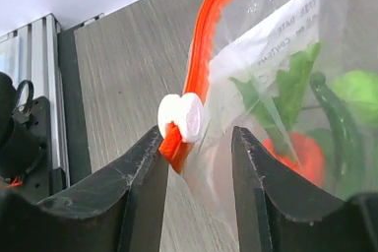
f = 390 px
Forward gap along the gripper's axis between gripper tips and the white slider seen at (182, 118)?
0.8cm
